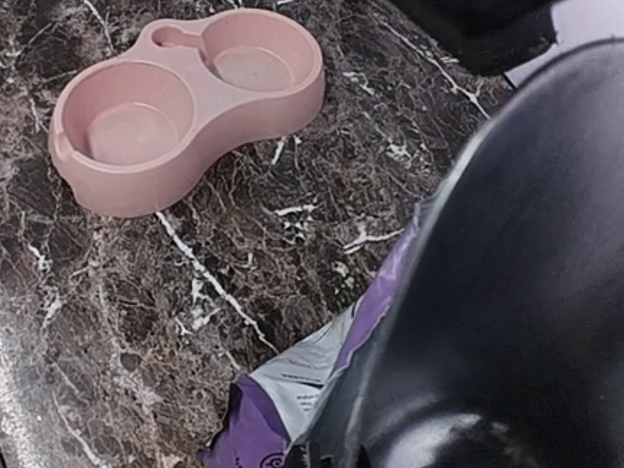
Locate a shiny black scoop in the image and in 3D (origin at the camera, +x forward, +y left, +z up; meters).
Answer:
[584,285], at (0.139, -0.085, -0.017)

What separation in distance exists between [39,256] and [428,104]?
0.46 metres

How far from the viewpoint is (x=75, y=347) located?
358 millimetres

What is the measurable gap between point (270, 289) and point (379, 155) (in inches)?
7.68

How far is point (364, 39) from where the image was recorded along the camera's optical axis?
23.85 inches

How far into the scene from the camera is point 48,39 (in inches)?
19.15

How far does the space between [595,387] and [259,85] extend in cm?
44.9

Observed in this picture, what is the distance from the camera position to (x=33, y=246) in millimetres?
384

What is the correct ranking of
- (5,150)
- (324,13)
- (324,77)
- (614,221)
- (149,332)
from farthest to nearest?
1. (324,13)
2. (324,77)
3. (5,150)
4. (149,332)
5. (614,221)

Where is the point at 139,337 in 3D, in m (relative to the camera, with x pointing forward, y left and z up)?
(0.377, 0.138, -0.083)

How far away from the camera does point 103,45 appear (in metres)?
0.50

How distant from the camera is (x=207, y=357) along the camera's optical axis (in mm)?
384

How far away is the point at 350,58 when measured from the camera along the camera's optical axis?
580 mm

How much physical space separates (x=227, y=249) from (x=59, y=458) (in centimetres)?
22.7

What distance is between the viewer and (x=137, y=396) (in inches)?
13.99

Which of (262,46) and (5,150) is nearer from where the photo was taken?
(5,150)

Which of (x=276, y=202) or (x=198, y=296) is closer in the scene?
(x=198, y=296)

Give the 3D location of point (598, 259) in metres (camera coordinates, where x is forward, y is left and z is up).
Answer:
(0.135, -0.088, -0.009)
